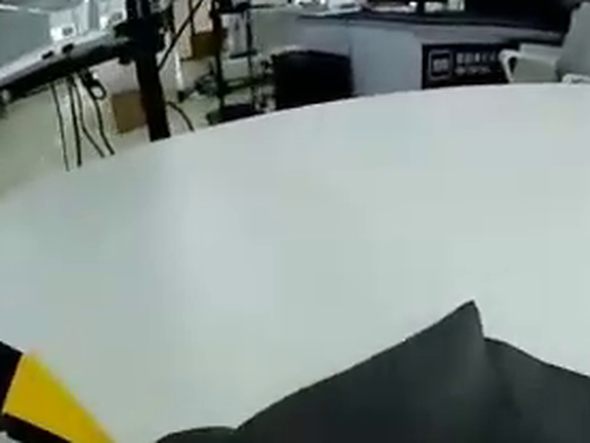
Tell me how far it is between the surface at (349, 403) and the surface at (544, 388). 3 inches
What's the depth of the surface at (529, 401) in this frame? 5 inches
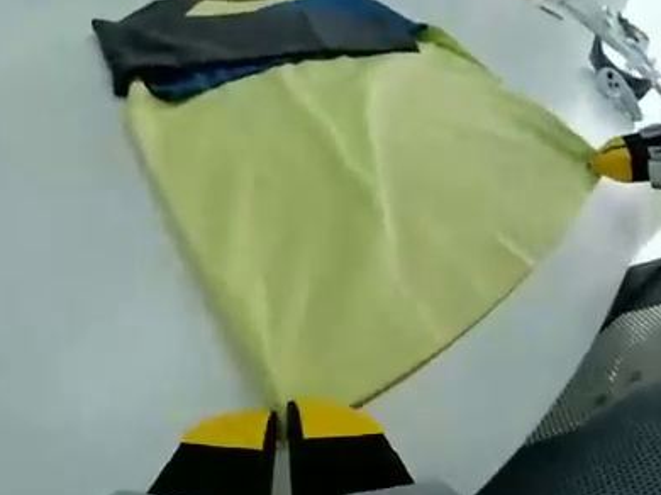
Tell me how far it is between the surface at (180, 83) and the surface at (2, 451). 10 inches
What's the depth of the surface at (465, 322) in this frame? 7 inches
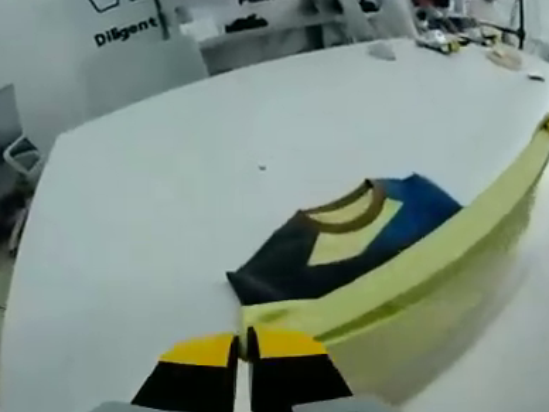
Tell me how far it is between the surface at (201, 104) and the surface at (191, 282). 22 inches
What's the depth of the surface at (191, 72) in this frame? 41 inches
